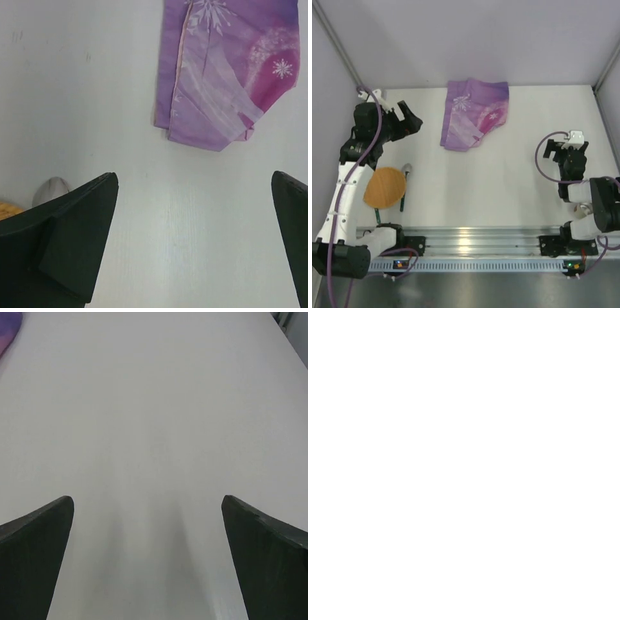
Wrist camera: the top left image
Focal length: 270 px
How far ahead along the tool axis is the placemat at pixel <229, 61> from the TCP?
14.4 inches

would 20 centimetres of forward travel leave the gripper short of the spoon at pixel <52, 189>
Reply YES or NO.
NO

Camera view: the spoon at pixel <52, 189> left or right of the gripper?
left

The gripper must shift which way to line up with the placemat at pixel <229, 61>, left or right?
right

